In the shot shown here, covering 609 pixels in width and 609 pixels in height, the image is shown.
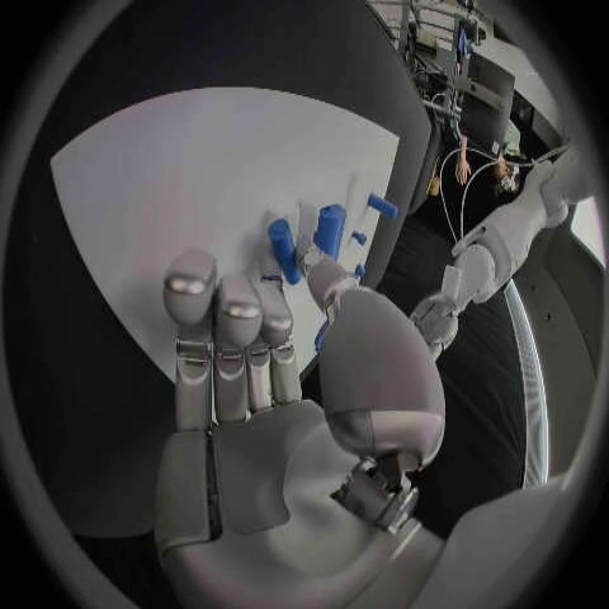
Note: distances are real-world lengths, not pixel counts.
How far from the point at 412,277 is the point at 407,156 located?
4.117 ft

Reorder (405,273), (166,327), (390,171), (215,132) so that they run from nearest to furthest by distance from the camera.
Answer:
(215,132) → (166,327) → (390,171) → (405,273)

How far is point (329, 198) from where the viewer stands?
16.8 centimetres

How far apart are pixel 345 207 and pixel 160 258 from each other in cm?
19.6

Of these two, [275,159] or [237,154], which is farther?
[275,159]

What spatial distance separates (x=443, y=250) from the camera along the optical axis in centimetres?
171.0

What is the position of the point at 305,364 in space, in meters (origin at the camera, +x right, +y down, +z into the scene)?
(0.009, 0.115, 0.386)

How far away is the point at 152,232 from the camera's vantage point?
68mm

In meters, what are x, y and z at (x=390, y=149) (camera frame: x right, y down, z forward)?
(0.151, -0.209, 0.223)

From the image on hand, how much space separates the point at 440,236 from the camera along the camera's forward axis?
6.389 feet

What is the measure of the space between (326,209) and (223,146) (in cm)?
9.4

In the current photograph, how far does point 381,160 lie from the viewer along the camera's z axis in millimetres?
216

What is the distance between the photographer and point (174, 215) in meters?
0.073

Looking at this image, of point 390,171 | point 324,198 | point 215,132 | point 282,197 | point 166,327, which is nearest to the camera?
point 215,132

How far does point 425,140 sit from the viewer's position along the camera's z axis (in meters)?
0.386

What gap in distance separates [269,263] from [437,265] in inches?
79.70

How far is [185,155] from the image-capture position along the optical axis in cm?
6.3

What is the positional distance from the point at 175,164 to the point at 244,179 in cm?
4.4

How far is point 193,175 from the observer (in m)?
0.072

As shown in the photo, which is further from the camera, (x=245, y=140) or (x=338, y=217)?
(x=338, y=217)

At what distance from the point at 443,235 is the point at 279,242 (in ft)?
9.765

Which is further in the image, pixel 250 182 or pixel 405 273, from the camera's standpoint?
pixel 405 273

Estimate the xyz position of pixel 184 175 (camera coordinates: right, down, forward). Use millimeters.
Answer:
(-61, -53, 68)
